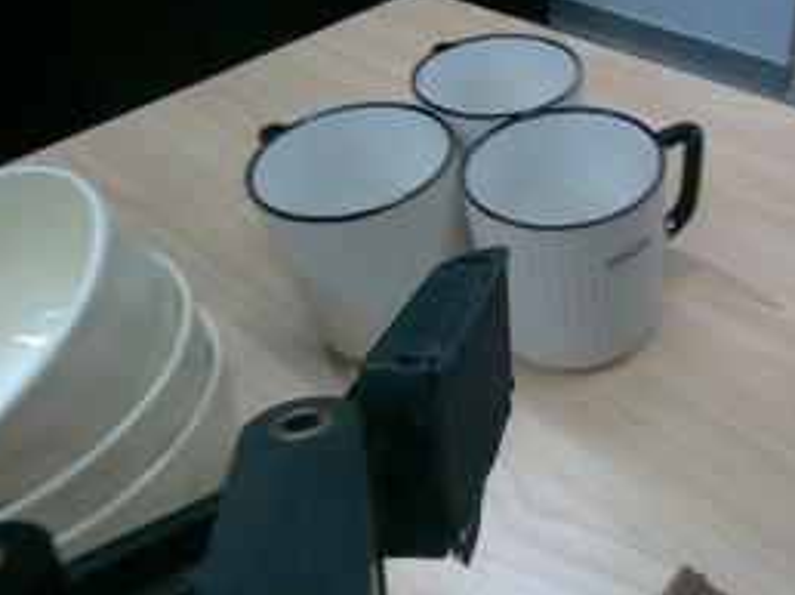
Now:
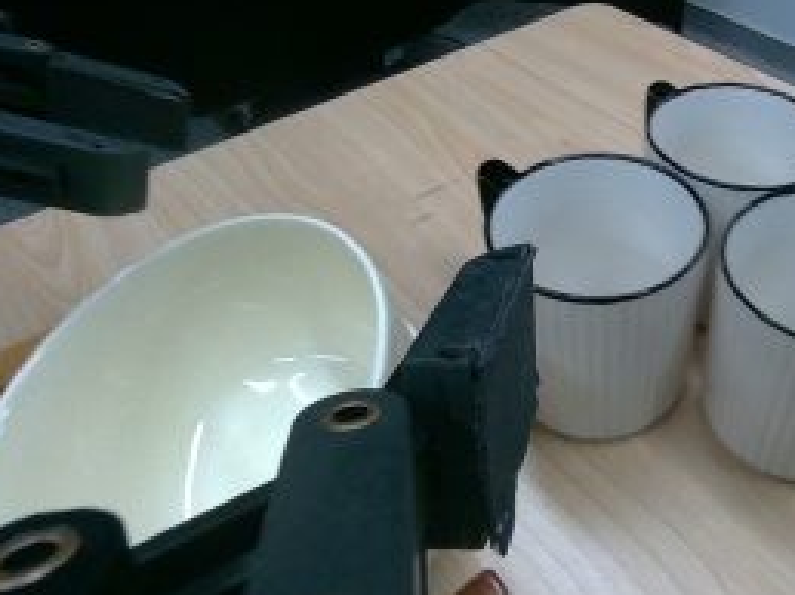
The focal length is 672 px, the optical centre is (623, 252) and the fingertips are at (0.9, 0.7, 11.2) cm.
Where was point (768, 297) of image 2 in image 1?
[506, 201]
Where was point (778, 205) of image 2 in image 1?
[521, 127]
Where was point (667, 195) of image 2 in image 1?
[422, 131]
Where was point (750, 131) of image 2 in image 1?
[509, 71]
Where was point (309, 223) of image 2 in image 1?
[39, 169]
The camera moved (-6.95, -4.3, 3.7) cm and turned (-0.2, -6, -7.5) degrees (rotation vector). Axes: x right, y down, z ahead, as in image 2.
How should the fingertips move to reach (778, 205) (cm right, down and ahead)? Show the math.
Same point in image 1: (521, 127)
Lens distortion: small
With the camera's turn undone = (521, 127) rotated by (0.2, 6, 7.5) degrees = (609, 118)
Shift in x = 609 − 778 = -169 px
Pixels from centre = 609 − 623 = -14 px
Depth = (focal length × move right − pixels from centre × move ahead) ÷ shift = (672 × (-6.95) − (-14) × 3.7) ÷ (-169) = (-4670.4 − (-51.8)) ÷ (-169) = -4618.6 ÷ (-169) = 27.3 cm
Right of the camera = (x − centre x) × depth ÷ focal length = (778 − 623) × 27.3 ÷ 672 = 6.3 cm
Down from the camera = (y − centre y) × depth ÷ focal length = (205 − 252) × 27.3 ÷ 672 = -1.9 cm
Offset = (right, down, depth) − fingertips = (6.3, -1.9, 27.3) − (0.9, 0.7, 11.2) = (5.4, -2.6, 16.1) cm
Between the fingers? no
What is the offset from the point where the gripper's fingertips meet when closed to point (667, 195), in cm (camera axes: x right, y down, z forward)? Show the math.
Same point in image 1: (422, 131)
Lens distortion: small
With the camera's turn undone = (422, 131) rotated by (0.2, 6, 7.5) degrees = (513, 111)
Shift in x = 513 − 667 = -154 px
Pixels from centre = 513 − 623 = -110 px
Depth = (focal length × move right − pixels from centre × move ahead) ÷ shift = (672 × (-6.95) − (-110) × 3.7) ÷ (-154) = (-4670.4 − (-407)) ÷ (-154) = -4263.4 ÷ (-154) = 27.7 cm
Right of the camera = (x − centre x) × depth ÷ focal length = (667 − 623) × 27.7 ÷ 672 = 1.8 cm
Down from the camera = (y − centre y) × depth ÷ focal length = (195 − 252) × 27.7 ÷ 672 = -2.3 cm
Offset = (right, down, depth) − fingertips = (1.8, -2.3, 27.7) − (0.9, 0.7, 11.2) = (0.9, -3.0, 16.5) cm
Between the fingers? no
